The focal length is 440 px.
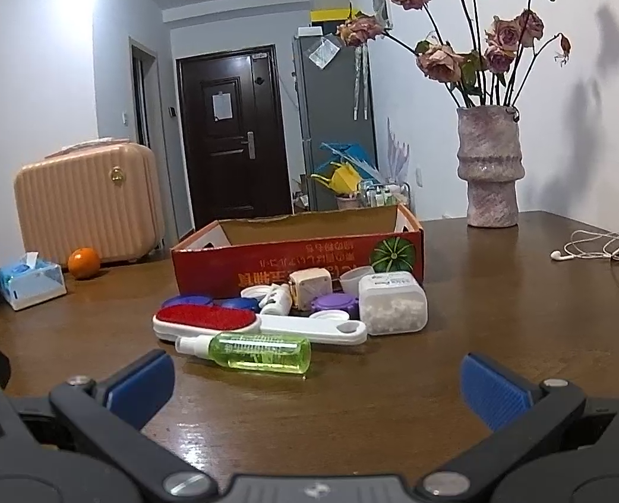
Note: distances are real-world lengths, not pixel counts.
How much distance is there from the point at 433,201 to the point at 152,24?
3.69m

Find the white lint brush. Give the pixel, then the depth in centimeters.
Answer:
(223, 324), 42.0 centimeters

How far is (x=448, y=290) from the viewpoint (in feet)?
1.72

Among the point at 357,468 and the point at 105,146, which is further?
the point at 105,146

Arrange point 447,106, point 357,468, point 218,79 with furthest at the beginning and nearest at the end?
1. point 218,79
2. point 447,106
3. point 357,468

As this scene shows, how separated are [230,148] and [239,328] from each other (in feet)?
15.79

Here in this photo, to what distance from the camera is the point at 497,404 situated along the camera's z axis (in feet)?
0.33

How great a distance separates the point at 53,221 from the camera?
2.598 feet

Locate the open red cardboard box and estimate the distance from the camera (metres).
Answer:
(294, 259), 0.551 metres

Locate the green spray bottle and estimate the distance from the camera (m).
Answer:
(253, 352), 0.375 m

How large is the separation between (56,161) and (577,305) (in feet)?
2.98

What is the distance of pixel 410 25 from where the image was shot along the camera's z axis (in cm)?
189.4

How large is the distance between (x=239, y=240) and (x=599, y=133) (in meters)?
0.71

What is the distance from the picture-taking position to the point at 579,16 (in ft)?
2.16

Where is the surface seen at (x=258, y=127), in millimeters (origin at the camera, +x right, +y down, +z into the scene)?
(-589, -1427, 4935)

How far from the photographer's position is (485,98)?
751mm

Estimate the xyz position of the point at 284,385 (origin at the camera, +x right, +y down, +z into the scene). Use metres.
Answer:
(-0.020, 0.109, 0.350)

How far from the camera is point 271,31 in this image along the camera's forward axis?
4657mm

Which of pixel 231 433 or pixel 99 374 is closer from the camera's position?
pixel 231 433

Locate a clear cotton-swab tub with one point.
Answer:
(392, 304)

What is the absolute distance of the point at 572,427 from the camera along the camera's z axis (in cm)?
7.3
